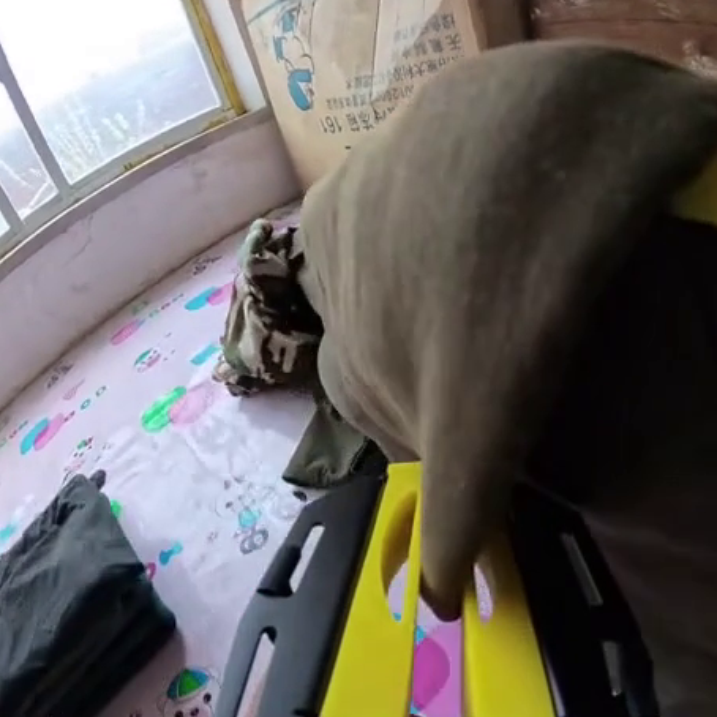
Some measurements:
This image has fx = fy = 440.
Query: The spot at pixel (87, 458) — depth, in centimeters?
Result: About 106.4 cm from the camera.
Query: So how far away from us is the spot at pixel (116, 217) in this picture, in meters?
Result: 1.773 m or so.
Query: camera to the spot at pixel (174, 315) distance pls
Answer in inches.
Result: Somewhere near 62.1 in.
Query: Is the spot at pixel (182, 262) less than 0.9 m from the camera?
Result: no
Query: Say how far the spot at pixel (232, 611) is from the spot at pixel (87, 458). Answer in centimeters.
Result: I'd say 72.9 cm.
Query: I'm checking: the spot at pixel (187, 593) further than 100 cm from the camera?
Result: no
